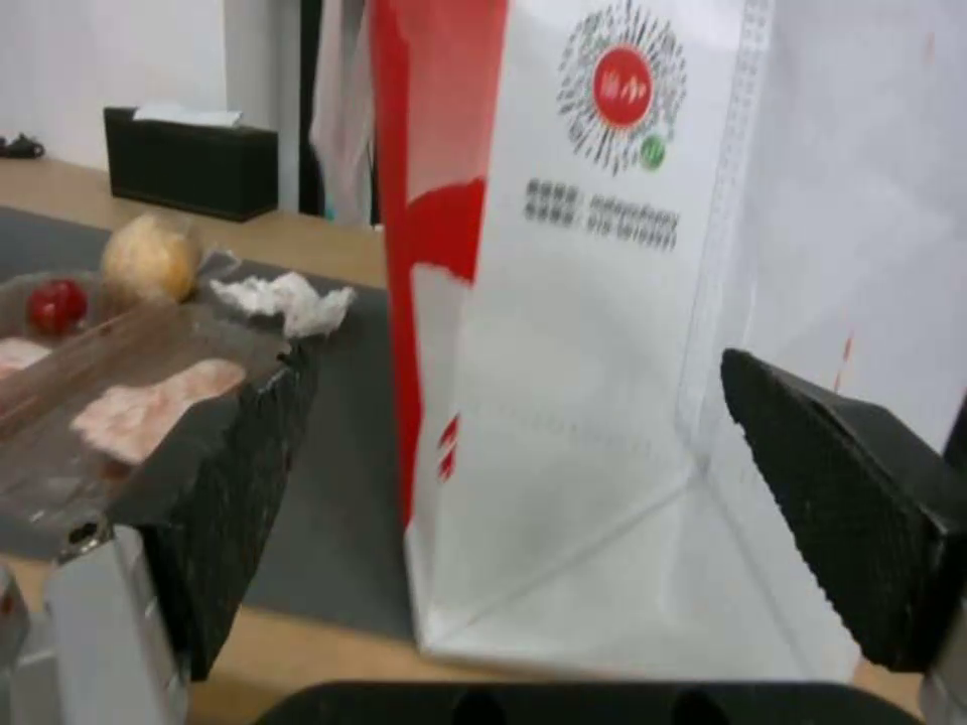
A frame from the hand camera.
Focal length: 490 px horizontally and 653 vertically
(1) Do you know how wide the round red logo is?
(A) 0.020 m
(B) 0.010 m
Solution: (A) 0.020 m
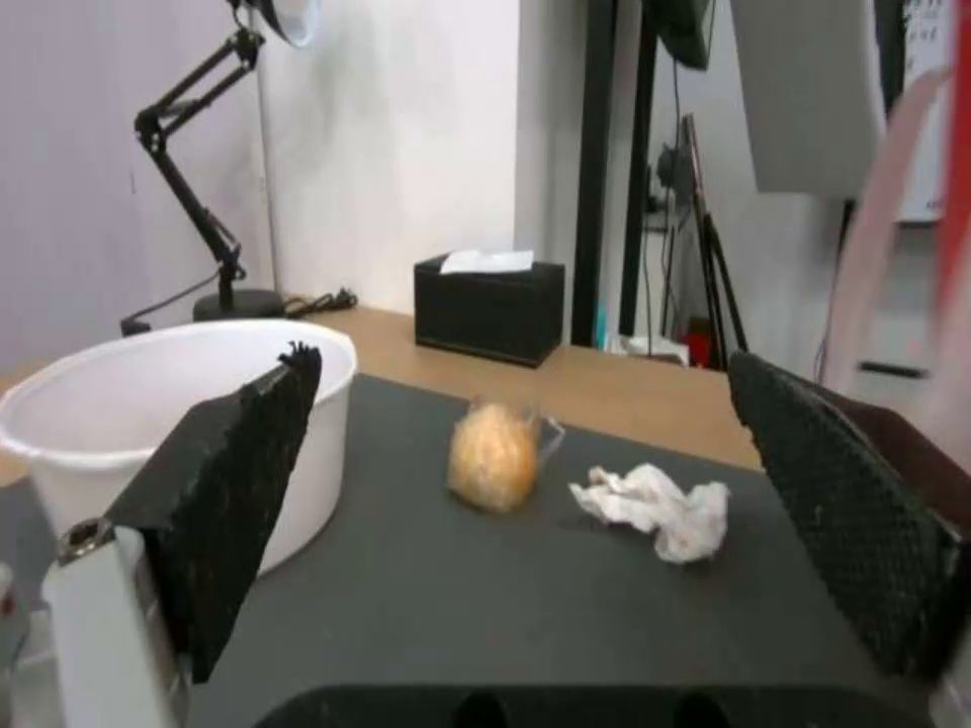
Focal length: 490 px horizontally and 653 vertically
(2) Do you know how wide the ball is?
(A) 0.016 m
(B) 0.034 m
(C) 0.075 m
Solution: (C) 0.075 m
